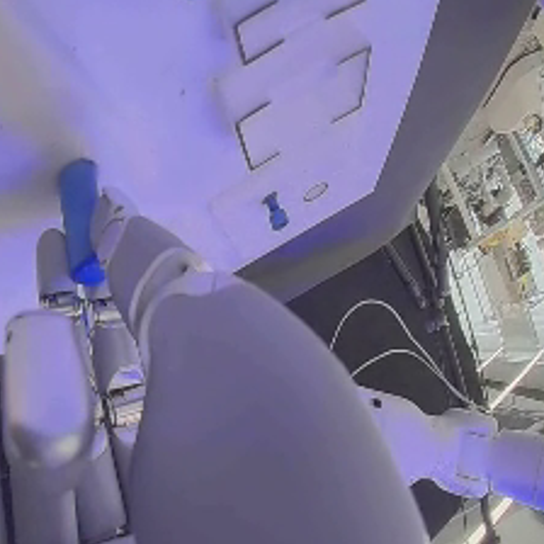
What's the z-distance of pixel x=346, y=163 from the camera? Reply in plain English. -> I'd say 0.276 meters.
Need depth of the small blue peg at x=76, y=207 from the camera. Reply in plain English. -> That's 0.111 meters.
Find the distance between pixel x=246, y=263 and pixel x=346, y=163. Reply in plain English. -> Just about 0.150 meters.
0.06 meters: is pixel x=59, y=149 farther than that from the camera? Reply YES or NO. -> YES.
